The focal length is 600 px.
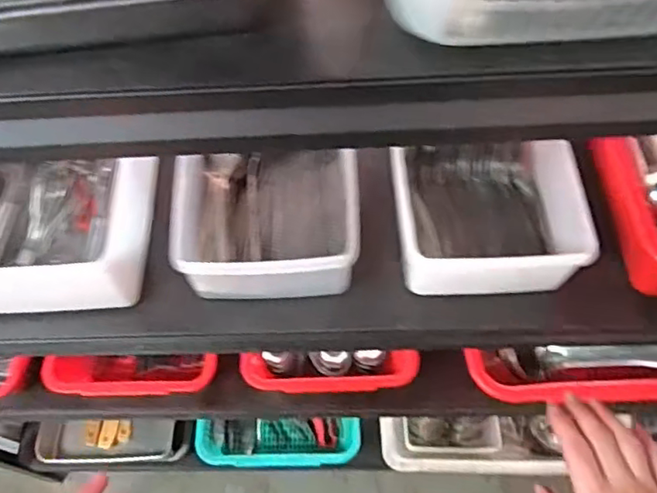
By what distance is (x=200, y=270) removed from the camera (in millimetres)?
538

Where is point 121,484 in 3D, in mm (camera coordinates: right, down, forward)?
(-495, 567, 1403)

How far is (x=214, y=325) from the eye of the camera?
0.625 meters

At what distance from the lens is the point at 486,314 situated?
608 mm

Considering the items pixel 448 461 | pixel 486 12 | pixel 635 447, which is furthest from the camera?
pixel 448 461

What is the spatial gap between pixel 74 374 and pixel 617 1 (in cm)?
85.8

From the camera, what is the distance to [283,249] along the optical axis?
62.3 centimetres

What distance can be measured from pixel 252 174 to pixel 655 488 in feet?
1.535

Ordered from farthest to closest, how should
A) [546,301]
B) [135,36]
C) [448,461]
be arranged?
[448,461]
[546,301]
[135,36]

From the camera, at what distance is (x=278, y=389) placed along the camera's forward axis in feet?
2.615

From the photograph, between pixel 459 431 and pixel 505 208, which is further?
pixel 459 431

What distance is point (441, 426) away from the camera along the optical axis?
1.290 metres

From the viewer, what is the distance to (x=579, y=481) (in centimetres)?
47.8

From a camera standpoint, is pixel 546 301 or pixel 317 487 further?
pixel 317 487

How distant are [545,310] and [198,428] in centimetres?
86.6

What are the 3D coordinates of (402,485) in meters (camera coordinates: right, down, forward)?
(0.179, 0.583, 1.465)

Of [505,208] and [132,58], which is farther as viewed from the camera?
[505,208]

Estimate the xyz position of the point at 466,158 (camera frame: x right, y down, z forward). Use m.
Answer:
(0.148, -0.095, 0.653)

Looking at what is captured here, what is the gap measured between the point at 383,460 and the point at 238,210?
769mm

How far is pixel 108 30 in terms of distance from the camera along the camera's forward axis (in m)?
0.297

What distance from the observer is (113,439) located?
50.44 inches

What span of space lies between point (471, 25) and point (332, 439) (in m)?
1.160

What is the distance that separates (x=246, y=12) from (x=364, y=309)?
0.374m
